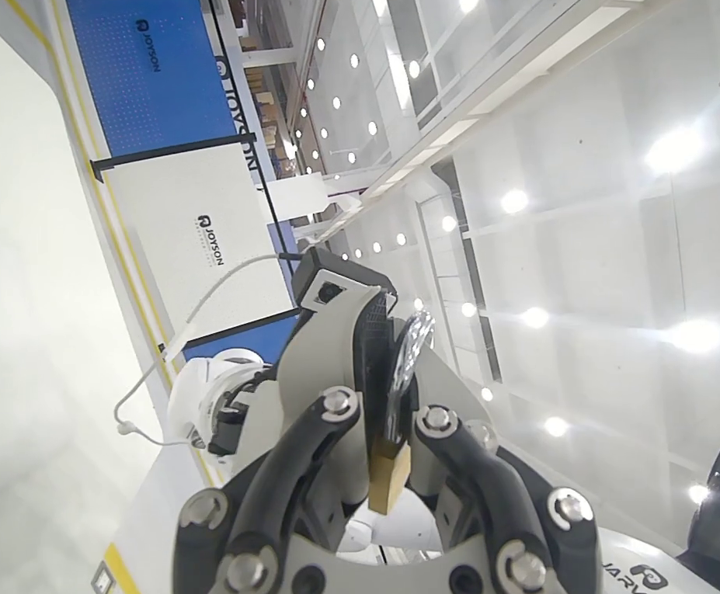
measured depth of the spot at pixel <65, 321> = 44.4 cm.
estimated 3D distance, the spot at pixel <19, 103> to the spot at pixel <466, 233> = 594.3 cm.
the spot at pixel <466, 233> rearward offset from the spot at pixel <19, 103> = 548.7 cm.
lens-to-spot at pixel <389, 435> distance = 11.5 cm.
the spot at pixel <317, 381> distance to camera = 10.9 cm.
